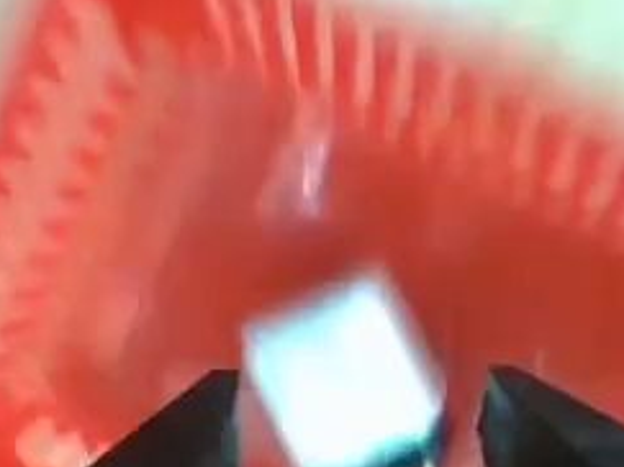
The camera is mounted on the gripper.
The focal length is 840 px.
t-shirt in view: No.
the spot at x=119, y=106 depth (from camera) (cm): 18.9
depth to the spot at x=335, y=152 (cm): 18.7
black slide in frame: No.
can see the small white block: Yes.
